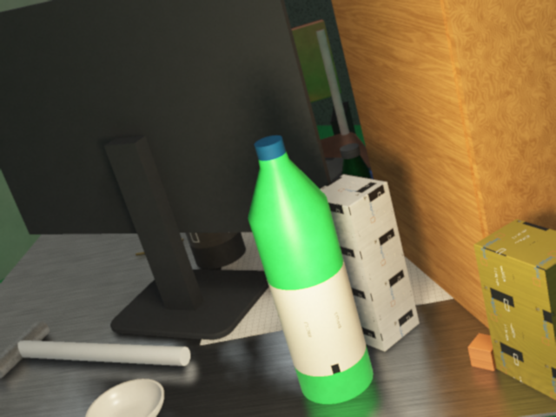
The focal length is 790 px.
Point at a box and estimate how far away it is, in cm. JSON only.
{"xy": [373, 258], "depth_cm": 92.1}
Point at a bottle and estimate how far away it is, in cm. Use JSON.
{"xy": [307, 278], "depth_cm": 83.3}
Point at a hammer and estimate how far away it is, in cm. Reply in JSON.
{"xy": [87, 351], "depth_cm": 111.3}
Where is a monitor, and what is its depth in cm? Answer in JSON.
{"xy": [153, 135], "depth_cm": 106.6}
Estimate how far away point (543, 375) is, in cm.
81.0
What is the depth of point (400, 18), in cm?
87.0
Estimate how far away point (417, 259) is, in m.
1.109
